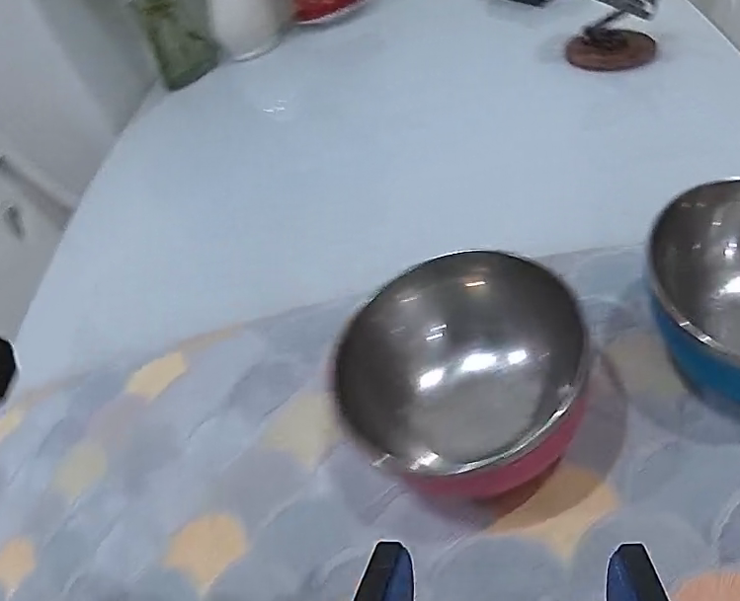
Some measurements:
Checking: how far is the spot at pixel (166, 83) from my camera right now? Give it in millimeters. 888 millimeters.
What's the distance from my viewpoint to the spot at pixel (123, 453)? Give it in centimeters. 39.4 centimeters.
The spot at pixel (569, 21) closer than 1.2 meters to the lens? Yes.
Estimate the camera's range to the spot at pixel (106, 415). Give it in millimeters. 426 millimeters.
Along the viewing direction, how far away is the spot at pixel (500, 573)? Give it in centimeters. 25.4 centimeters.
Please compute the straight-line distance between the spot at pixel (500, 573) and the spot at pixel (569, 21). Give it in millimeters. 602 millimeters.
